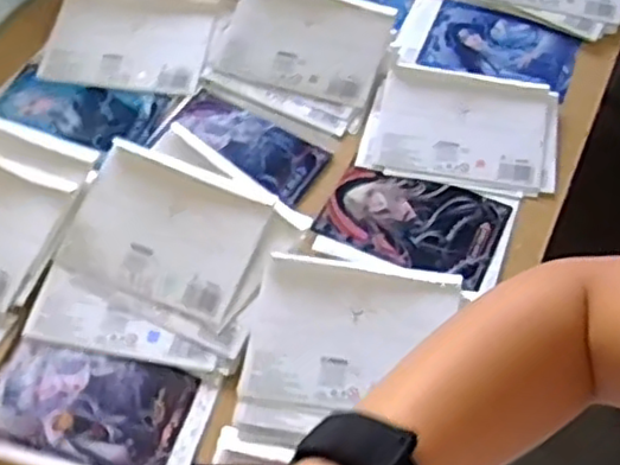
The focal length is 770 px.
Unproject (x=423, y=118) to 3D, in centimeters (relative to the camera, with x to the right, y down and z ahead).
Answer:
(12.3, -12.2, 80.0)

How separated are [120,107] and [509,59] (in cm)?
43.1

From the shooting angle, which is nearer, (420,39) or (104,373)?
(104,373)

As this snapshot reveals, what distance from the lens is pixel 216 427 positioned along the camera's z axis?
2.234 ft

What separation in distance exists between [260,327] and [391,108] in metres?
0.28

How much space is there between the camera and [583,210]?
176.4 cm

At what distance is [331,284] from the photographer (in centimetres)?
69.8

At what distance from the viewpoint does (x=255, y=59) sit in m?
0.86

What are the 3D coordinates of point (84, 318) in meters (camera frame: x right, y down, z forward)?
(-0.193, 0.073, 0.739)

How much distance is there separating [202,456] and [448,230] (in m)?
0.29

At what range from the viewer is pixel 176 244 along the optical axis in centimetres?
74.1

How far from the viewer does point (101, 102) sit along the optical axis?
861 millimetres

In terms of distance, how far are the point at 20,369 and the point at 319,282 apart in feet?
0.87

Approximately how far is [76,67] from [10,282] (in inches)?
10.33

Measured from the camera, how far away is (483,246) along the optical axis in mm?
734

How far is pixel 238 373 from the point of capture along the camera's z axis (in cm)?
69.1

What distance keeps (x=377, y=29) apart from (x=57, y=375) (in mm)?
467

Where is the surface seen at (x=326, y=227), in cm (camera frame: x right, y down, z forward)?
(2.0, -0.7, 75.7)

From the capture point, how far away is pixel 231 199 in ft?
2.42
